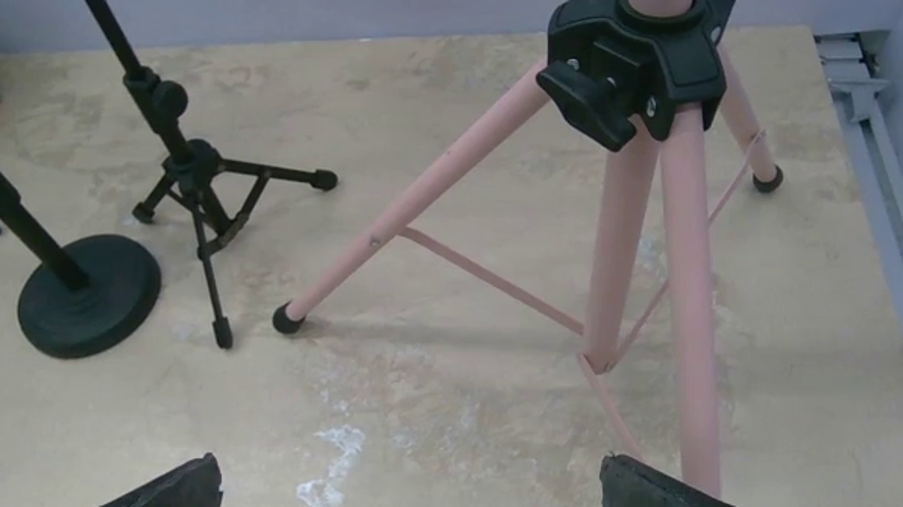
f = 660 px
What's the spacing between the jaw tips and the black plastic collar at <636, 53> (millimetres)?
Roughly 143 mm
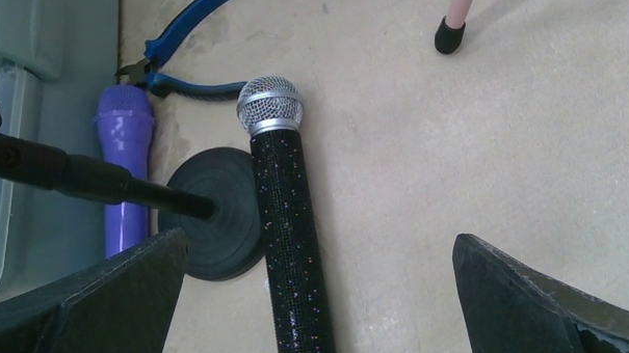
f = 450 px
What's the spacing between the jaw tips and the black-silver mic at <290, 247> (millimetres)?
Roughly 165 mm
